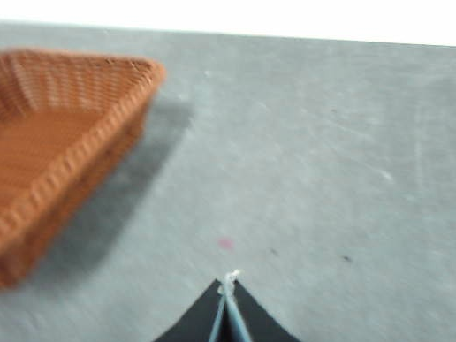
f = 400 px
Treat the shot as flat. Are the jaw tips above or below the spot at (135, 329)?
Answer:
above
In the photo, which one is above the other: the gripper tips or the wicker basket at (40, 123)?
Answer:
the wicker basket at (40, 123)
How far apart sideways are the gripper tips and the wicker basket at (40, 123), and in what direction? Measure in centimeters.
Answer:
left by 19.8
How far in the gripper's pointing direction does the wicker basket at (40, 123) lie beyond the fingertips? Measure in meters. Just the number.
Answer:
0.309
